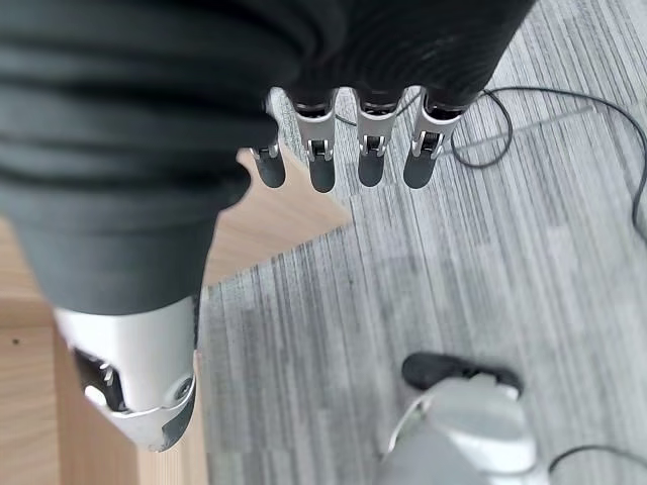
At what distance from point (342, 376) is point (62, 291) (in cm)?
59.6

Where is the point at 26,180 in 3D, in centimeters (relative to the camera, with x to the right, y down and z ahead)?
(-4.4, -1.2, 5.0)

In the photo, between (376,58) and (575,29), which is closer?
(376,58)

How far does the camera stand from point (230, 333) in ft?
2.28

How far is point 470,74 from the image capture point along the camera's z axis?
0.08m

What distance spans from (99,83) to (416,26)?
5.9 centimetres

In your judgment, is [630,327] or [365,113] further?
[630,327]

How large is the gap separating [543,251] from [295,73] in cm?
60.1

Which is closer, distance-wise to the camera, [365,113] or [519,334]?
[365,113]

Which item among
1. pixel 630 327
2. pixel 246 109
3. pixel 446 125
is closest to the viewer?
pixel 246 109

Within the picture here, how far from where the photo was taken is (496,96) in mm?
571

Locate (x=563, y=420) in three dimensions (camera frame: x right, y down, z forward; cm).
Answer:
(39.4, 25.0, 49.1)

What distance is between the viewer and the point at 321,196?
44.9 cm

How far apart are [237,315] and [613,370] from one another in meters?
0.65

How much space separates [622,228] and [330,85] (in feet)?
2.07

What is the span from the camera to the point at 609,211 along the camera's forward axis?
1.637 ft

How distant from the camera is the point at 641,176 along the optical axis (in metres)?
0.49

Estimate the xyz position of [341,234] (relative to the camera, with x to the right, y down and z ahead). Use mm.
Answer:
(66, -48, 640)

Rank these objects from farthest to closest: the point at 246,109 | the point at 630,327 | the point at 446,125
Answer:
the point at 630,327 > the point at 446,125 > the point at 246,109

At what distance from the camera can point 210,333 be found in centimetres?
71.2

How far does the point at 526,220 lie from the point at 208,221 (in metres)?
0.61

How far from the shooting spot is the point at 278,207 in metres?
0.44

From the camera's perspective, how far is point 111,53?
0.142 feet
